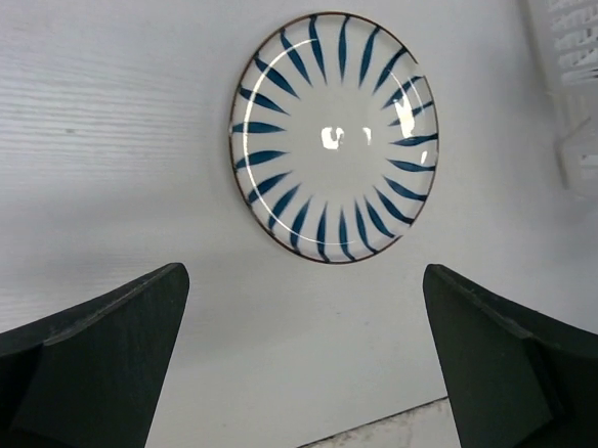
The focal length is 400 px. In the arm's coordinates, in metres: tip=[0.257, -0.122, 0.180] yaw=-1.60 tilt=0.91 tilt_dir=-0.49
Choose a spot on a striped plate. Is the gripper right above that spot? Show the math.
Striped plate: pixel (335, 129)
Going straight down, the gripper lands at: (202, 230)
Error right in the picture ~ 0.111 m
Error up in the picture ~ 0.079 m
Picture right, in the arm's axes = (cos(yaw), sin(yaw)) = (cos(-1.60), sin(-1.60)) = (-0.029, -1.000)
Picture up, in the arm's axes = (-sin(yaw), cos(yaw)) = (1.000, -0.029)
Move = error right * picture right + error up * picture up = 0.111 * (-0.029, -1.000) + 0.079 * (1.000, -0.029) = (0.076, -0.113) m
Goal = tip + move = (0.257, -0.122) + (0.076, -0.113) = (0.333, -0.235) m
Distance to move = sqrt(0.076**2 + (-0.113)**2) = 0.136 m
Lined up (within 0.02 m)? 0.136 >= 0.02, so no
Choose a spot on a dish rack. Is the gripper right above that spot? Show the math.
Dish rack: pixel (589, 16)
Going straight down, the gripper lands at: (202, 230)
Error right in the picture ~ 0.351 m
Error up in the picture ~ 0.196 m
Picture right, in the arm's axes = (cos(yaw), sin(yaw)) = (cos(-1.60), sin(-1.60)) = (-0.029, -1.000)
Picture up, in the arm's axes = (-sin(yaw), cos(yaw)) = (1.000, -0.029)
Move = error right * picture right + error up * picture up = 0.351 * (-0.029, -1.000) + 0.196 * (1.000, -0.029) = (0.186, -0.357) m
Goal = tip + move = (0.257, -0.122) + (0.186, -0.357) = (0.443, -0.479) m
Distance to move = sqrt(0.186**2 + (-0.357)**2) = 0.403 m
Lined up (within 0.02 m)? 0.403 >= 0.02, so no
